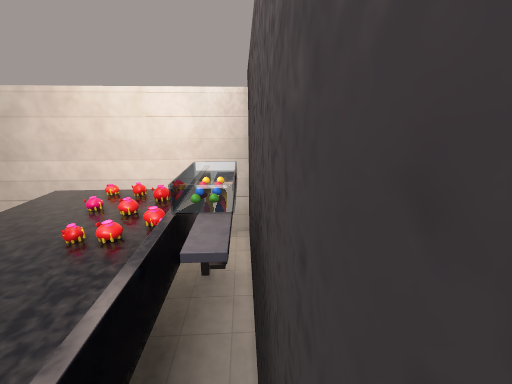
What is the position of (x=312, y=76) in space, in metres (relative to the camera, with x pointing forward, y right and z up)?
(0.190, 0.046, 0.094)

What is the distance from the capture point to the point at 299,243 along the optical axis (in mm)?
245

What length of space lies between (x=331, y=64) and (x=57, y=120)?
3.065 metres

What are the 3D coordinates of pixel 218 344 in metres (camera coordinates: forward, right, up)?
(1.412, -0.226, -0.919)

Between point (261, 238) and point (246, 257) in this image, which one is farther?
point (246, 257)

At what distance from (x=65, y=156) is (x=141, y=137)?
0.828 m

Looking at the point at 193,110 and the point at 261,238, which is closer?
the point at 261,238

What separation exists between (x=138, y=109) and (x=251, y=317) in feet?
7.151

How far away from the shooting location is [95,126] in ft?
7.824

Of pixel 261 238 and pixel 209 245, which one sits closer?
pixel 209 245

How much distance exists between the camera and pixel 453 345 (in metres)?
0.065

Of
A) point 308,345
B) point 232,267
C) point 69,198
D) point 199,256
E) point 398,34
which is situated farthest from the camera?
point 232,267

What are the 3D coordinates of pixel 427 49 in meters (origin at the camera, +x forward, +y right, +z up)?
(0.072, 0.053, 0.044)

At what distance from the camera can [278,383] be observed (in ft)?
1.396

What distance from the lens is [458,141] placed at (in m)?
0.062

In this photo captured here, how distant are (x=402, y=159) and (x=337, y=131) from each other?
0.063 meters

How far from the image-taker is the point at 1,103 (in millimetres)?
2276

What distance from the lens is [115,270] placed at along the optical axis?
0.872 metres

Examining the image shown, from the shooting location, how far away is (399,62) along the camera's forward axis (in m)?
0.085

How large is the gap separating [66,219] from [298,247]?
153.5cm

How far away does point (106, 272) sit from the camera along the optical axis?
86.0 centimetres

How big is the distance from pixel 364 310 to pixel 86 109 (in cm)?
295.4

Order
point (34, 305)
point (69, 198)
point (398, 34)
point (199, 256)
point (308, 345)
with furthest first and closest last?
point (69, 198) → point (34, 305) → point (199, 256) → point (308, 345) → point (398, 34)
